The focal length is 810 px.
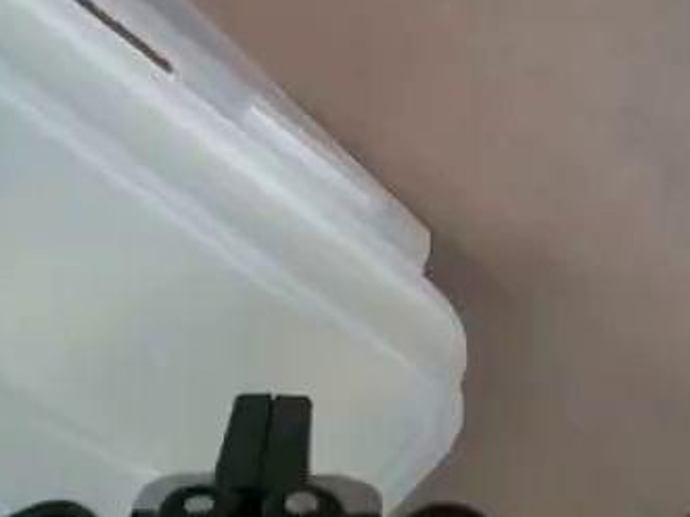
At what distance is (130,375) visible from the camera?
16.5cm

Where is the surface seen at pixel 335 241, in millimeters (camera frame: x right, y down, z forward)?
(-2, -4, 166)

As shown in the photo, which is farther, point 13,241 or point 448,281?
point 448,281

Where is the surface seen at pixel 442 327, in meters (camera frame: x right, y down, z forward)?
(0.021, 0.014, 0.175)

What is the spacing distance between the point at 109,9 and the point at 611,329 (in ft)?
0.795

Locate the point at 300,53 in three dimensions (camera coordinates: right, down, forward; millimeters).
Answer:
(-15, -70, 272)

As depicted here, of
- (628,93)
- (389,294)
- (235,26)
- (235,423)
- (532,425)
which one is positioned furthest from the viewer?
(532,425)

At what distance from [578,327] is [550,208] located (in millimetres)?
52

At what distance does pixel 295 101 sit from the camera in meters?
0.277

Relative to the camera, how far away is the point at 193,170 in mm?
153

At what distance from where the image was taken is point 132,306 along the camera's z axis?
156mm

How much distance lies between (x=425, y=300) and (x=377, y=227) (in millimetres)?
19

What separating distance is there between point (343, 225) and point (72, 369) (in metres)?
0.062

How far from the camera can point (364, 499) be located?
11.7cm

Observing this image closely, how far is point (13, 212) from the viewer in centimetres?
14.5

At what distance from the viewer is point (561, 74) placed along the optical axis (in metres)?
0.288

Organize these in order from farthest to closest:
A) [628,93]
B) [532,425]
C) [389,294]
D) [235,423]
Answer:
[532,425]
[628,93]
[389,294]
[235,423]

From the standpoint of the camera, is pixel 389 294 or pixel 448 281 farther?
pixel 448 281

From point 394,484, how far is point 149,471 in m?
0.053

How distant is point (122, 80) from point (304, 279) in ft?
0.170

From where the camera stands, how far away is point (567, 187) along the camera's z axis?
0.997ft

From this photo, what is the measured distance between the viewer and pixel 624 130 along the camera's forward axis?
29.9 centimetres

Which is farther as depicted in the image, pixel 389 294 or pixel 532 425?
pixel 532 425
